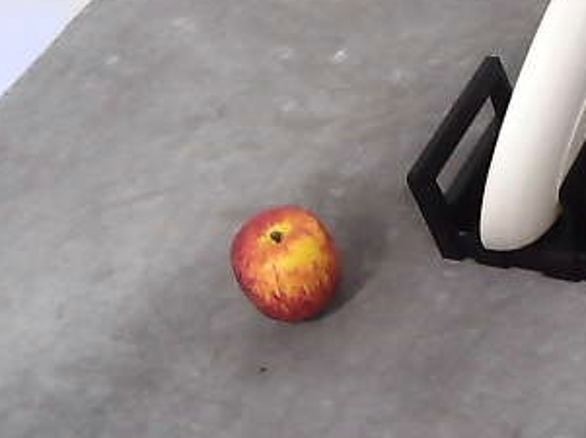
far object the apple near <285, 259> vs the white plate near <571, 80> ... The apple.
depth separation pixel <392, 374> to pixel <45, 224> ... 28.2 centimetres.
depth to pixel <520, 129> ... 42.7 centimetres.
